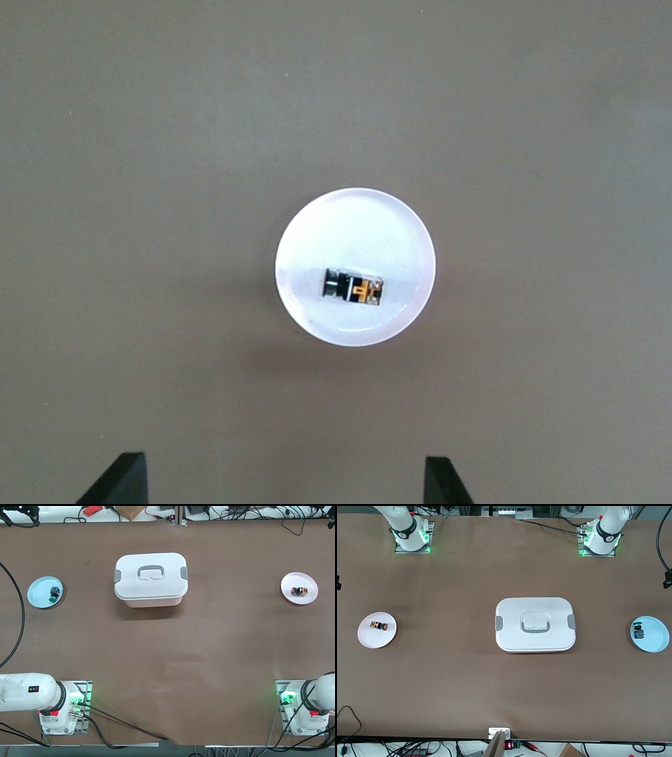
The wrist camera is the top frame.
> to point at the plate at (355, 223) how must the gripper move in left right and up down
5.4 centimeters to the right, then 9.8 centimeters up
> How far must I push the gripper forward so the fingertips line up with the plate at (355, 223)?
approximately 39.9 centimeters
